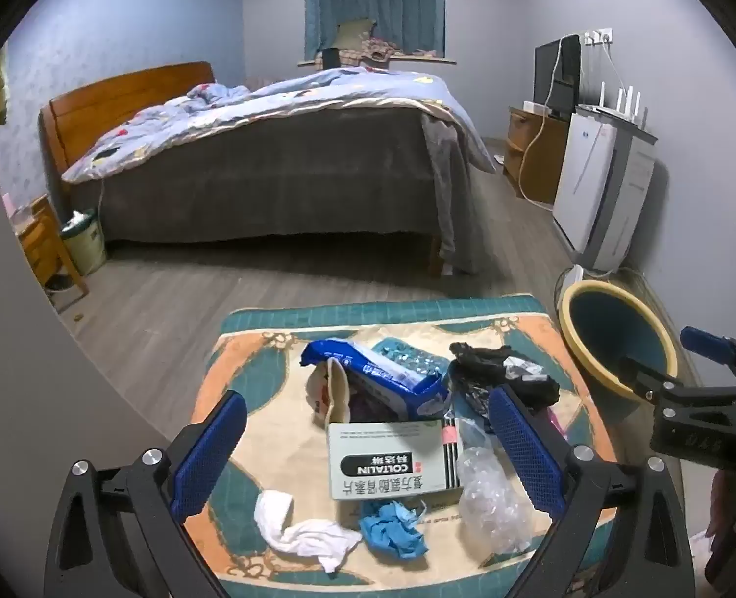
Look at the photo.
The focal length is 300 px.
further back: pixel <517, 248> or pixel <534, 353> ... pixel <517, 248>
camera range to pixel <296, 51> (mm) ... 2398
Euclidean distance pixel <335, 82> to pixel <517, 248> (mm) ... 1463
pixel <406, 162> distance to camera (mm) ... 708
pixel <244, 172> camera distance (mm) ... 818
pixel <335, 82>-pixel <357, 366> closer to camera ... pixel <357, 366>
